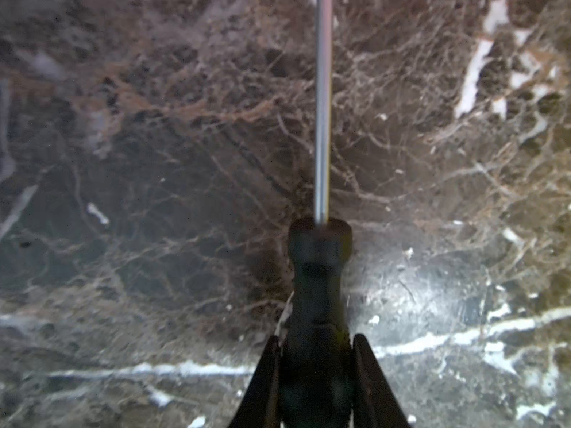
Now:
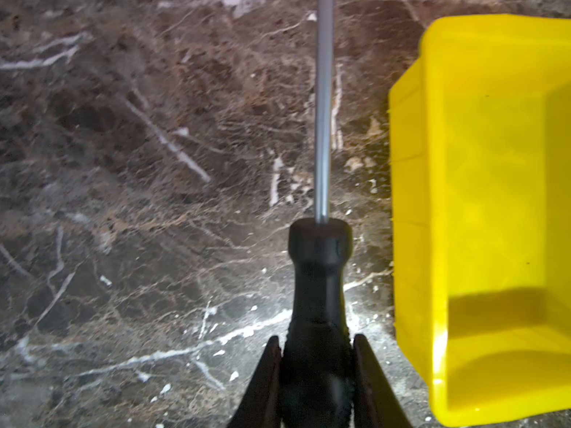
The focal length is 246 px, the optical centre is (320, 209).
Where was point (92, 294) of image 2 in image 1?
[71, 236]
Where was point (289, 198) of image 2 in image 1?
[498, 105]
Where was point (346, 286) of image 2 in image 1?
[554, 313]
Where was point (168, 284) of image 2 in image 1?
[219, 244]
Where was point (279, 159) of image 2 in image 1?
[501, 6]
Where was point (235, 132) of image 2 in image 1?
out of view
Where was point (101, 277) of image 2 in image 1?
[90, 205]
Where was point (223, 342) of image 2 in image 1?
hidden
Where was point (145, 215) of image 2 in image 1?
[186, 87]
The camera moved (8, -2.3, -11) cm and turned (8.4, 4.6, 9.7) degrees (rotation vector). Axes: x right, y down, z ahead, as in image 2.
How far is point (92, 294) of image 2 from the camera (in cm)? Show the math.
In image 1: (71, 236)
Lens distortion: small
With the camera's turn undone = (71, 236) rotated by (-8.4, -4.6, -9.7) degrees = (28, 327)
Disparity in x = 28 - 92 = -64 px
Pixels from centre = 28 - 320 = -292 px
Depth = (focal length × move right - pixels from centre × move ahead) / disparity = (246 × 8 - (-292) × (-11)) / (-64) = (1968 - 3212) / (-64) = -1244 / (-64) = 19.4 cm
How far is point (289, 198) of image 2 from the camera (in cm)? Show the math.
In image 1: (498, 105)
Lens distortion: small, but non-square pixels can throw off triangulation
Estimated depth ≈ 21.3 cm
